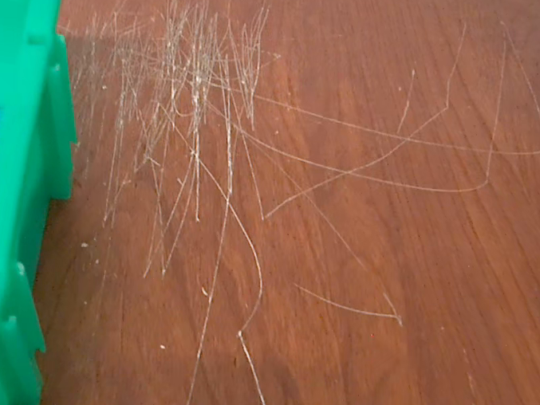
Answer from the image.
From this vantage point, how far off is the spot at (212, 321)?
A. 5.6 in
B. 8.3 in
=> B
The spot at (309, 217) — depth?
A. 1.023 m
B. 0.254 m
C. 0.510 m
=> B
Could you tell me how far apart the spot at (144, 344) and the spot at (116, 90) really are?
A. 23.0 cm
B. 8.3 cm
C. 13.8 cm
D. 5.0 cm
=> C
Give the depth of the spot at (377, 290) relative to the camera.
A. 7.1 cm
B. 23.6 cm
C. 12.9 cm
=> B
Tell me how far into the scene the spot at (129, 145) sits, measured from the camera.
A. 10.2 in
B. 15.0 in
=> A
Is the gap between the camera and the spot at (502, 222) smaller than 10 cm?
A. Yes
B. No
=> B
